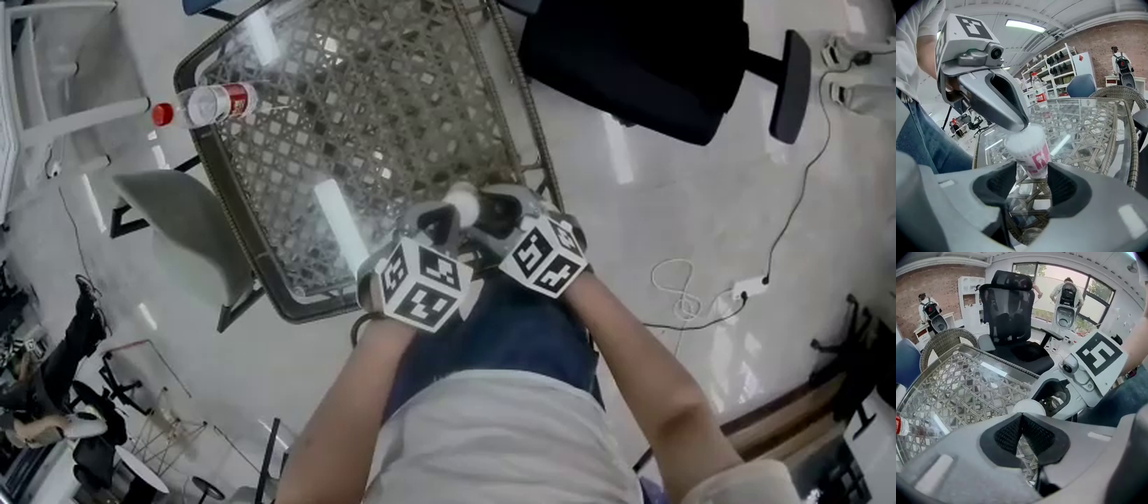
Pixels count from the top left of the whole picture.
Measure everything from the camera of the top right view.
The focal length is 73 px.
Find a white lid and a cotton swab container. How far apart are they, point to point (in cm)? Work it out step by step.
White lid: at (1022, 138), depth ~ 9.4 cm
Cotton swab container: at (1034, 156), depth ~ 8.2 cm
Gap in the image plane ~ 2.5 cm
Depth gap = 9.4 - 8.2 = 1.2 cm
Total distance = sqrt(gap in the image plane**2 + depth gap**2) = sqrt(2.5**2 + 1.2**2) = 2.8 cm
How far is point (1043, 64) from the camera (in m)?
2.777
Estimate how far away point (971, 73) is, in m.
0.079
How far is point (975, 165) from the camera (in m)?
0.175
